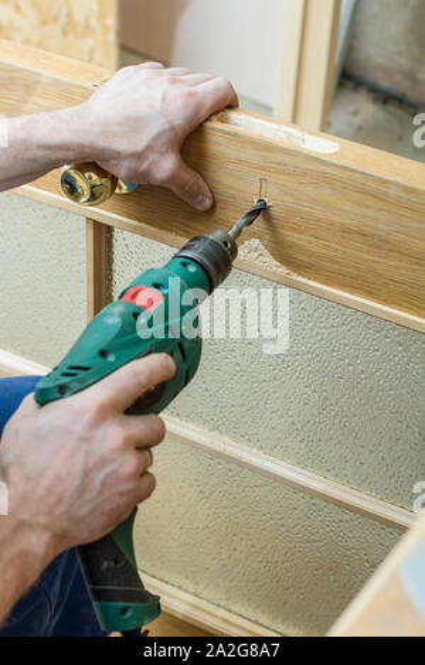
The estimated depth of the drill bit from the camera is 35.1 inches.
The estimated depth of the green power drill from the camera is 32.5 inches.
The estimated depth of the spot at pixel [61, 442] from the camera is 32.1 inches.
The estimated depth of the spot at pixel [165, 345] from the camera is 33.2 inches.
The estimated depth of the spot at pixel [242, 173] from the camera is 35.2 inches.
